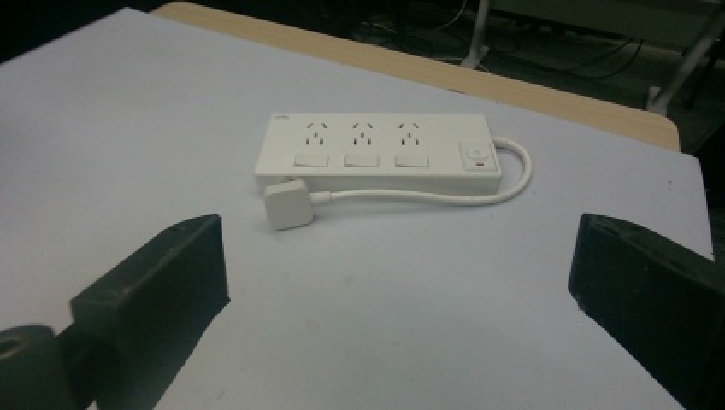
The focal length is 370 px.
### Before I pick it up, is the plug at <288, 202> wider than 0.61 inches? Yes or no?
yes

